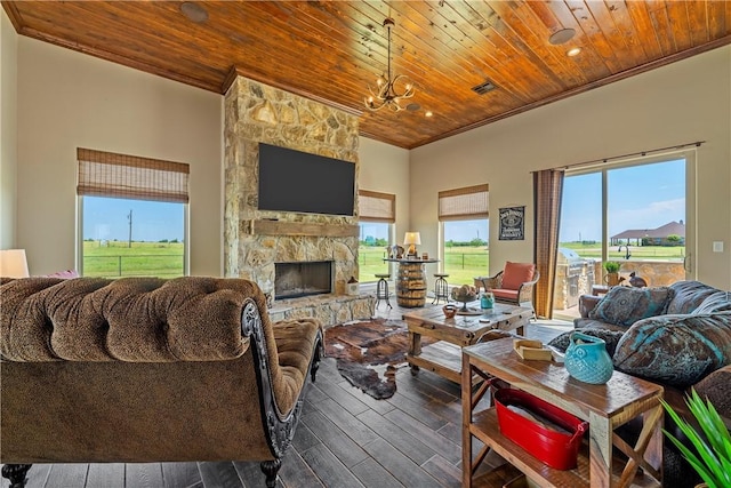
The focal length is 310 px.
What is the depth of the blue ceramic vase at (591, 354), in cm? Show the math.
Edge pixels: (589, 335), (589, 384)
True size ~ 17.4 cm
Apparent size = 384 - 335 = 49 px
Distance from the camera = focal length * true size / apparent size = 310 * 17.4 / 49 = 110.1 cm
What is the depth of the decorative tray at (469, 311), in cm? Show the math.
Edge pixels: (456, 312), (482, 311)
True size ~ 23.9 cm
Apparent size = sqrt((482 - 456)**2 + (312 - 311)**2) = 26 px
Distance from the camera = focal length * true size / apparent size = 310 * 23.9 / 26 = 285.0 cm
